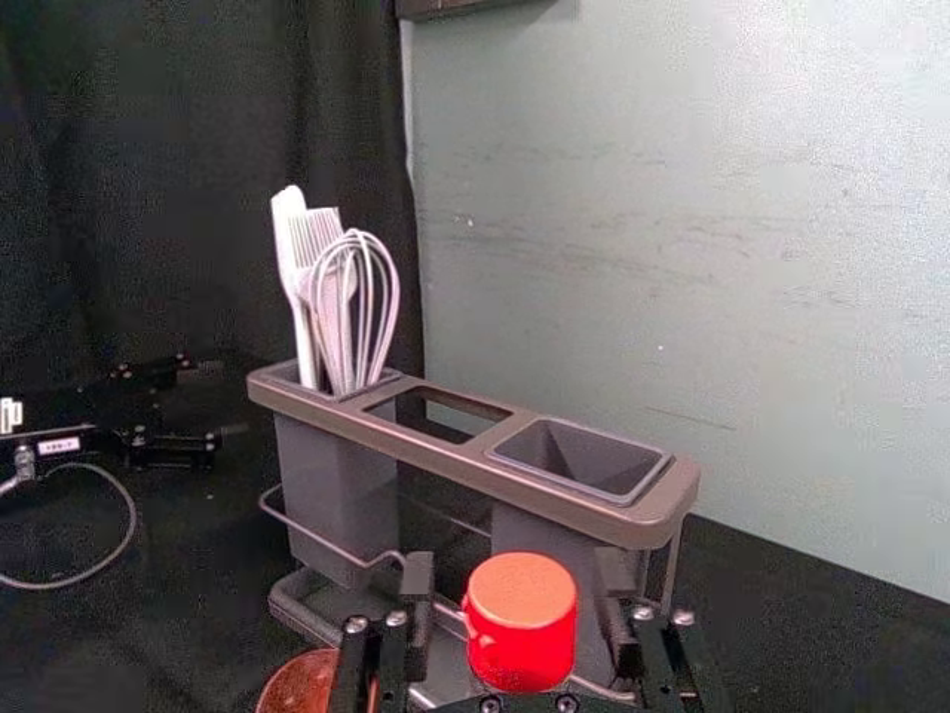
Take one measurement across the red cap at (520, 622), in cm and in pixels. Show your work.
Actual size ≈ 2.7 cm
Edges: (466, 622), (575, 622)
Size in pixels = 575 - 466 = 109 px
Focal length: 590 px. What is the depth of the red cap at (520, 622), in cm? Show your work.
Depth = focal length · actual size / size in pixels = 590 · 2.7 / 109 = 14.6 cm
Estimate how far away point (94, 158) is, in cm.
71.2
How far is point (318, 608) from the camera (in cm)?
36.5
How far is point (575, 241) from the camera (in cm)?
81.3
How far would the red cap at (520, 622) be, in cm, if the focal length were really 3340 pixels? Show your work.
Depth = focal length · actual size / size in pixels = 3340 · 2.7 / 109 = 82.7 cm
